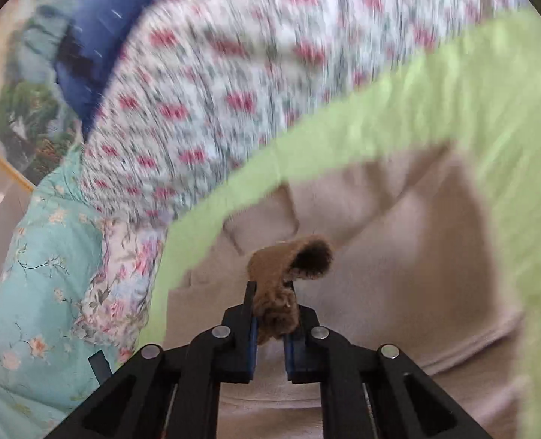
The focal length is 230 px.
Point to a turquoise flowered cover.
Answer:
[45,282]

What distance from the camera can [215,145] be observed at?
1.419 ft

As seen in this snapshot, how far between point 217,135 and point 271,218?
8.58 inches

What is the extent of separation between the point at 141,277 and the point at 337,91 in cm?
63.4

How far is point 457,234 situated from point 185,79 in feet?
1.371

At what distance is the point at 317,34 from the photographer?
249 millimetres

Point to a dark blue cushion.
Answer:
(94, 57)

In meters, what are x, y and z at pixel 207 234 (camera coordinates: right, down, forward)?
(-0.120, 0.028, 0.428)

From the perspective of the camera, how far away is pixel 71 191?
22.11 inches

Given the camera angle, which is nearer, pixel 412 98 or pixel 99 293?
pixel 412 98

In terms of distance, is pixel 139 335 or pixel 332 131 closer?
pixel 332 131

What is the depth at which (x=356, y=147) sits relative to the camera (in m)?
0.266

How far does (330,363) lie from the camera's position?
0.060m

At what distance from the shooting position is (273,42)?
0.874ft

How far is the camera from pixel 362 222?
214mm

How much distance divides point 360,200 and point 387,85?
0.198m

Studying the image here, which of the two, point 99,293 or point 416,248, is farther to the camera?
point 99,293

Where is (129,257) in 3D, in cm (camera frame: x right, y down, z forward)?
(-39.0, 10.2, 54.4)

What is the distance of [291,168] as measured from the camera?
33.0 cm
